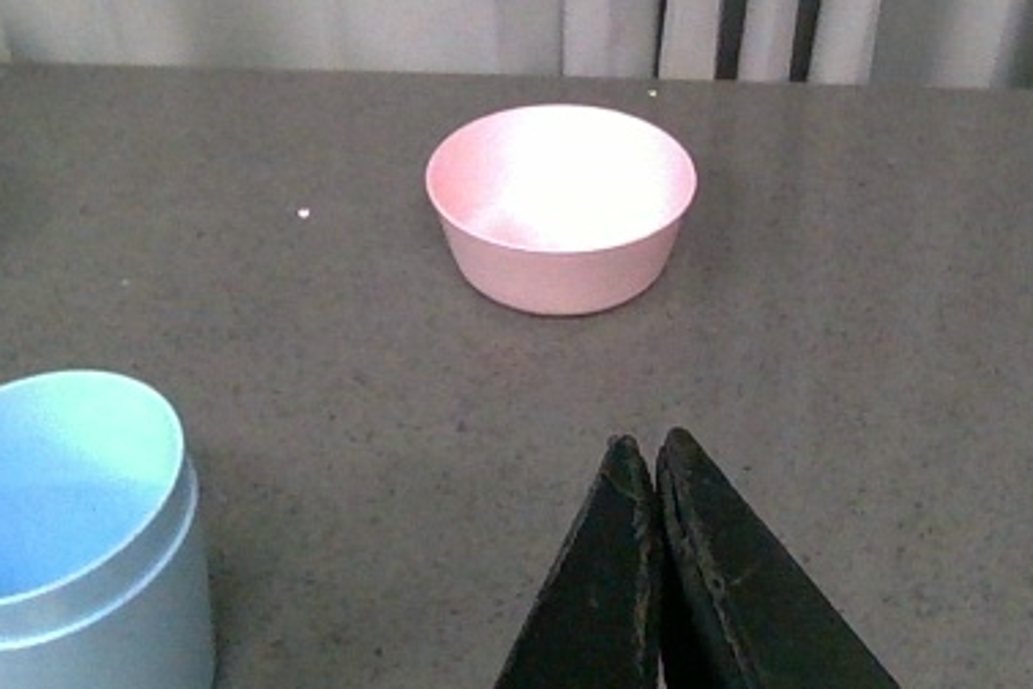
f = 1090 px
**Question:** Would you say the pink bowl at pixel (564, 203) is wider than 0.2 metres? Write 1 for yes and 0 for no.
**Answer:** 0

